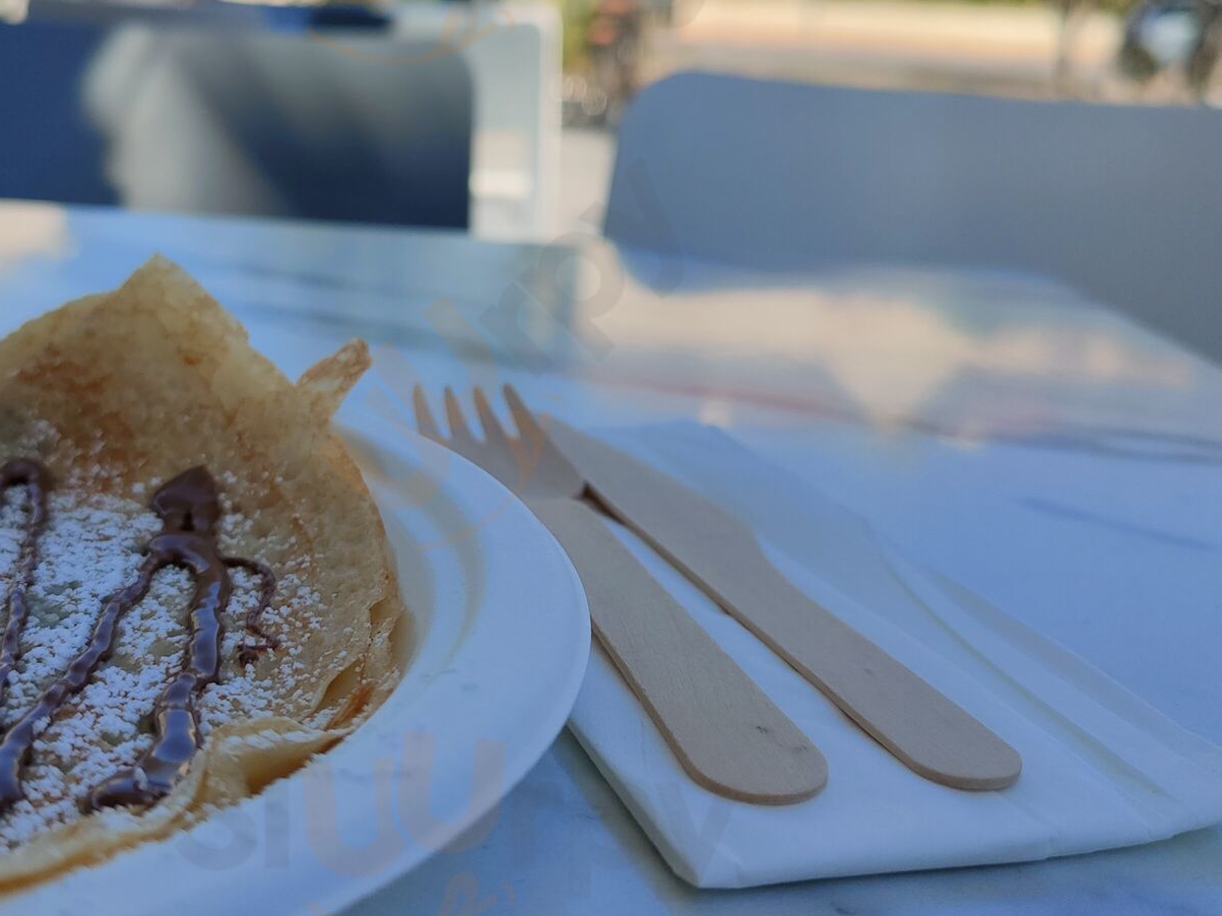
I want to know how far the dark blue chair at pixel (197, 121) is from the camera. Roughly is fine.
around 1269 millimetres

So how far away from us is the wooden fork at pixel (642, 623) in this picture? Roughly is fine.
around 376 millimetres

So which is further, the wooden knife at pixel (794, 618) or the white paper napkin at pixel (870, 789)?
the wooden knife

